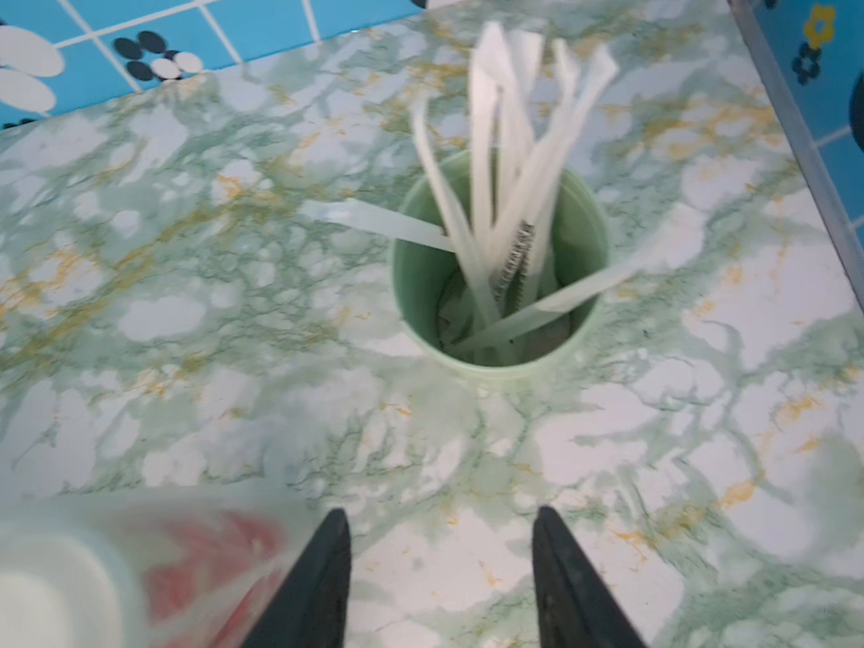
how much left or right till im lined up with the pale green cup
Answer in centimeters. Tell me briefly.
0.9 cm left or so.

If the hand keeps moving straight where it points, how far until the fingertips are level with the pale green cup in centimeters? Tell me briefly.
The pale green cup: 16.5 cm.

